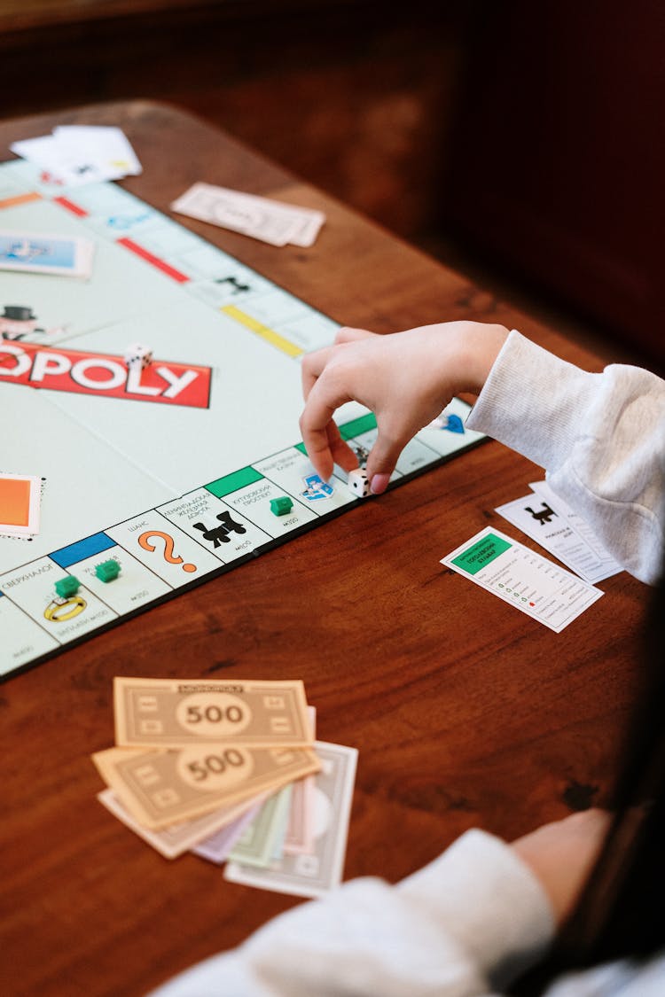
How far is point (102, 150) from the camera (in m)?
1.60
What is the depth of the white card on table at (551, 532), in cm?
104.2
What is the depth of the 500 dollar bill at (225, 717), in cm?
80.1
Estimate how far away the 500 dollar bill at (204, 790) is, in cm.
75.3
